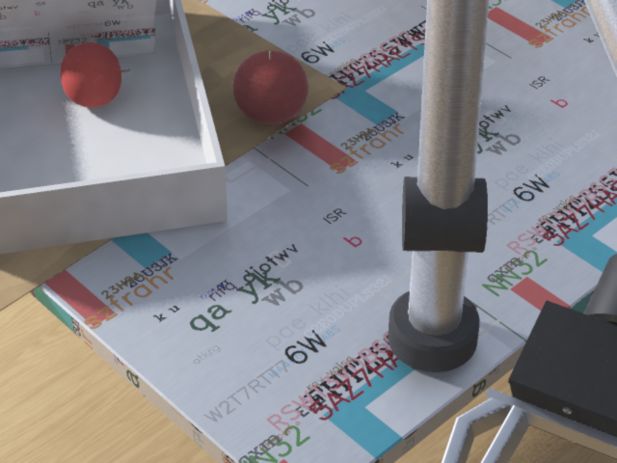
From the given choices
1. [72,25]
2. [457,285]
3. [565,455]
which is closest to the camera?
[457,285]

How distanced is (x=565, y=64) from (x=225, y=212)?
1.542ft

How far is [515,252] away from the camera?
1.449 m

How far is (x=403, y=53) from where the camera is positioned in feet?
5.544

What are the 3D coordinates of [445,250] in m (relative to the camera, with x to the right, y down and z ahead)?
(0.119, 0.016, 1.241)

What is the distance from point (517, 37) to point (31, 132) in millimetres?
583

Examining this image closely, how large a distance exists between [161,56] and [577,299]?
582 mm

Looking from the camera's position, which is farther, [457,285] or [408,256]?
[408,256]

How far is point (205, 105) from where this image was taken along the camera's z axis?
149.7 cm

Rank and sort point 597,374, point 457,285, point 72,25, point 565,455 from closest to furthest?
point 597,374, point 457,285, point 72,25, point 565,455

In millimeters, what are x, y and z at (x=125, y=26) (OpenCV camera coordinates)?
(-206, -231, 1620)

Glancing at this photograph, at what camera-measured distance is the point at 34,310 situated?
2272 millimetres

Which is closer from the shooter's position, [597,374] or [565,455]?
[597,374]

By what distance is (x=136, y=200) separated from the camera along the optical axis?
1.433 meters

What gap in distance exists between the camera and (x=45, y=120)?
1.593 m

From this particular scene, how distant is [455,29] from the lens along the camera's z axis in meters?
1.127

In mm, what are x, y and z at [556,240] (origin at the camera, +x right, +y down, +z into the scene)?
(253, 9, 1461)

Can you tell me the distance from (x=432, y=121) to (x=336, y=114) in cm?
43.6

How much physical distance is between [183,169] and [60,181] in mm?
168

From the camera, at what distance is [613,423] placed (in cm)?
77.5

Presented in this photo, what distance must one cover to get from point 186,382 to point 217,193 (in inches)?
8.61

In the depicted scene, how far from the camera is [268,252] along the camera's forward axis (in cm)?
144.8

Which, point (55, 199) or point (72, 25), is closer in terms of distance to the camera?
point (55, 199)
